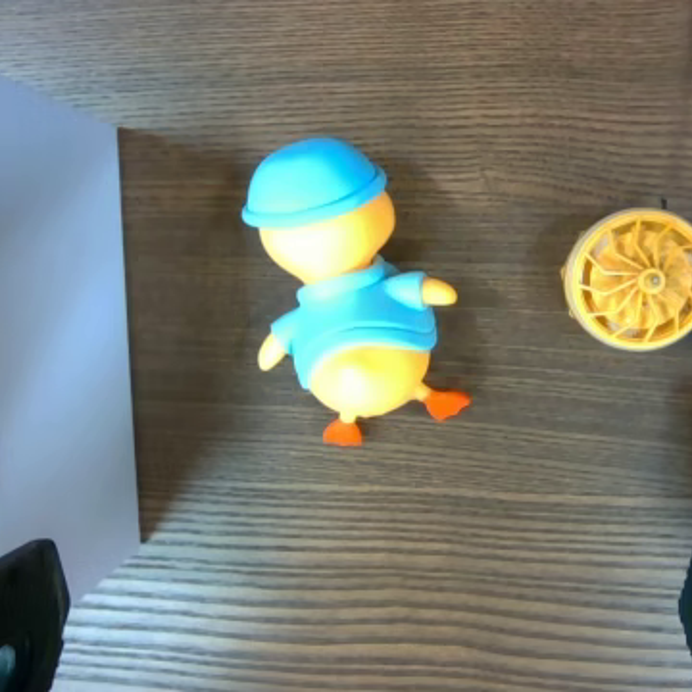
When the yellow disc is dragged toward the photo's centre, which side of it trails, left or right? -> Right
If the yellow disc slid sideways at a constant speed, which way, left or right, would get it out of the photo later? -> Left
